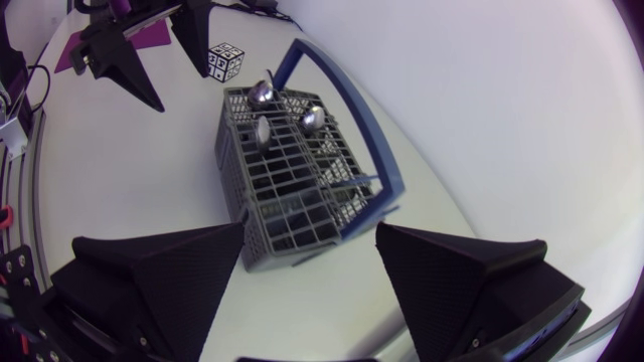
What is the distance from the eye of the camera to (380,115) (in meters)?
0.665

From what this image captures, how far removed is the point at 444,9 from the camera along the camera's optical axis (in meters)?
0.447

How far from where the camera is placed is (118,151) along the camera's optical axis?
0.259m

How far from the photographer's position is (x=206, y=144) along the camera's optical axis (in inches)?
13.60

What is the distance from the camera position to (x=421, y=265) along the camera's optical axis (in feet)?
0.221

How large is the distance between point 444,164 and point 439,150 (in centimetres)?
4.6

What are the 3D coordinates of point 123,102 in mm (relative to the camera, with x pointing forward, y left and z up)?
(302, 352, 125)

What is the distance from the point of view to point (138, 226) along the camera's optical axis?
226 millimetres

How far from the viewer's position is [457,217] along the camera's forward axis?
0.562m

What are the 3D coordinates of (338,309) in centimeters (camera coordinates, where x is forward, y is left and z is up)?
(28.6, -3.7, -20.2)

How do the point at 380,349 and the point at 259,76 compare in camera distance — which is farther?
the point at 259,76

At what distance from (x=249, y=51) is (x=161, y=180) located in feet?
1.463

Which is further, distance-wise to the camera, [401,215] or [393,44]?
[393,44]

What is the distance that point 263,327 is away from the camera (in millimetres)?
231

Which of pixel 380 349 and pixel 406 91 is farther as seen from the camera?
pixel 406 91

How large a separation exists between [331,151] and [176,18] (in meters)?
0.243

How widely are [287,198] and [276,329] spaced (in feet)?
0.582
